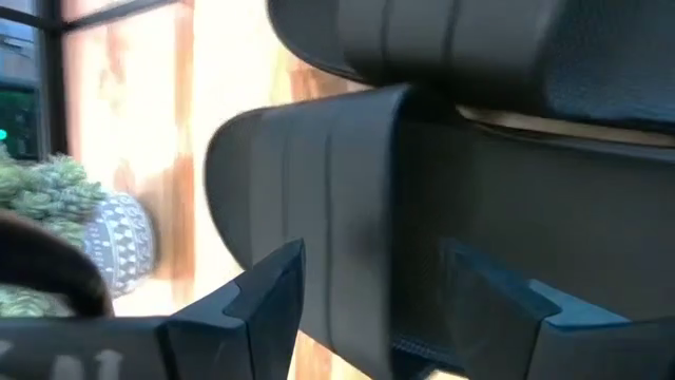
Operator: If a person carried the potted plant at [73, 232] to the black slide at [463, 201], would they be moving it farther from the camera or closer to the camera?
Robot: Closer
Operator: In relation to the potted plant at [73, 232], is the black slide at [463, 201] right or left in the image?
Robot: Right
